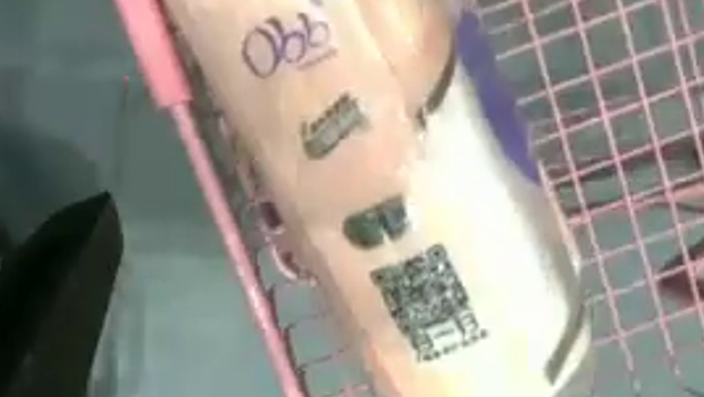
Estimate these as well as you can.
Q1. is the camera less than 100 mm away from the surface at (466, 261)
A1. No

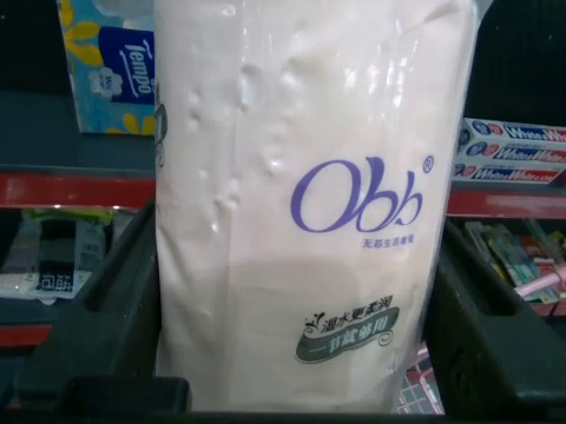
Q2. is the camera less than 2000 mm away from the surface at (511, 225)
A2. Yes

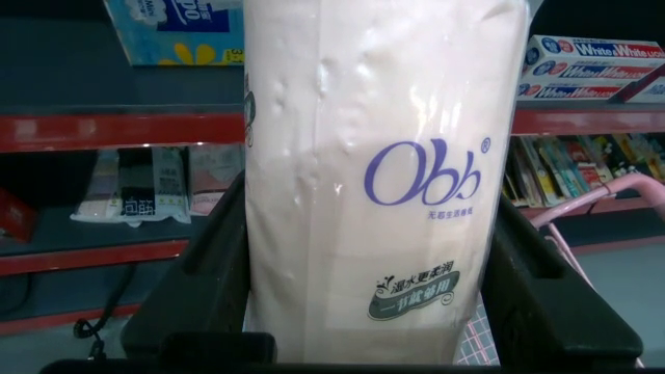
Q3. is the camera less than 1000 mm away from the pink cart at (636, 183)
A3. Yes

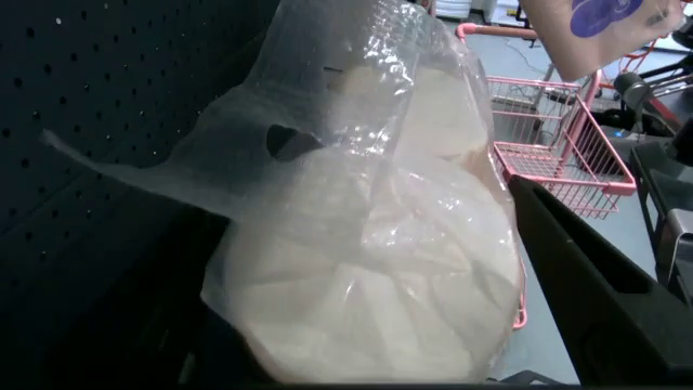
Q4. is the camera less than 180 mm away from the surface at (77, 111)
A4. No

